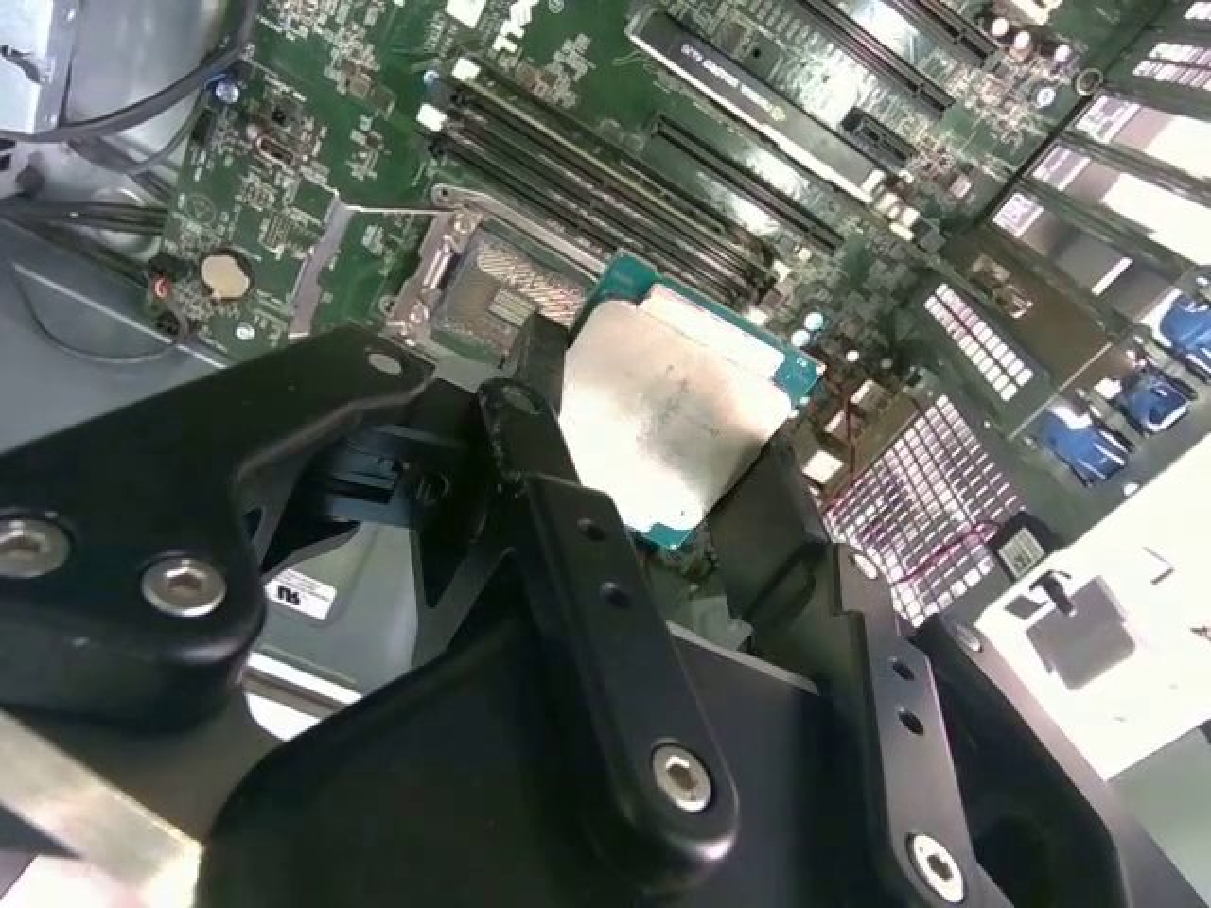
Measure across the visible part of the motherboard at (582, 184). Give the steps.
Physical span ≈ 33.4 cm
Endpoints: (178, 184), (1005, 184)
Span in pixels = 1005 - 178 = 827 px
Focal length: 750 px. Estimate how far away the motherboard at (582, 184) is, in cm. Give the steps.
Distance from the camera = focal length * physical span / span in pixels = 750 * 33.4 / 827 = 30.3 cm
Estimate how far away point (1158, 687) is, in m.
0.48
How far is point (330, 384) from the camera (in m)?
0.09
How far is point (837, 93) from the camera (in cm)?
27.8
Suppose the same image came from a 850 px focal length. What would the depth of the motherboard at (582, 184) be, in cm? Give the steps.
Distance from the camera = focal length * physical span / span in pixels = 850 * 33.4 / 827 = 34.3 cm
